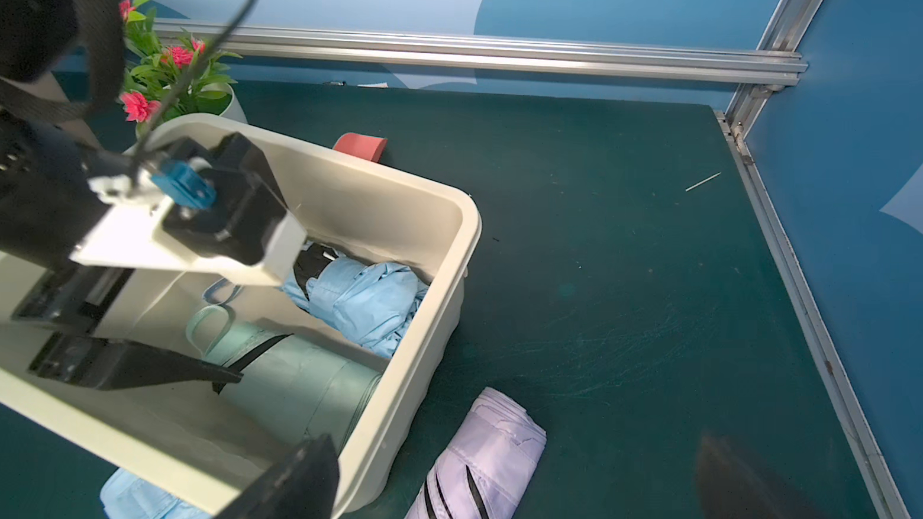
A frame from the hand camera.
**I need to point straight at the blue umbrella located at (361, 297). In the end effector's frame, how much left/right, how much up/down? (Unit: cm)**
13.5 to the left; 10.5 down

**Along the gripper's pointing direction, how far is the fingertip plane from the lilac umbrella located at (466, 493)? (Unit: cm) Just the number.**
11.6

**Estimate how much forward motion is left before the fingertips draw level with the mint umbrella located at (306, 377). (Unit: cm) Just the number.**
18.5

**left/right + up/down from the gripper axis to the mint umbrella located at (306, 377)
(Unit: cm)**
17.5 to the left; 15.3 down

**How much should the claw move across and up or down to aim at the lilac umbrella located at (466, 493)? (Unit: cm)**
3.7 to the left; 18.7 down

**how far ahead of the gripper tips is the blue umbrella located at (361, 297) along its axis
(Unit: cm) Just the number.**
22.5

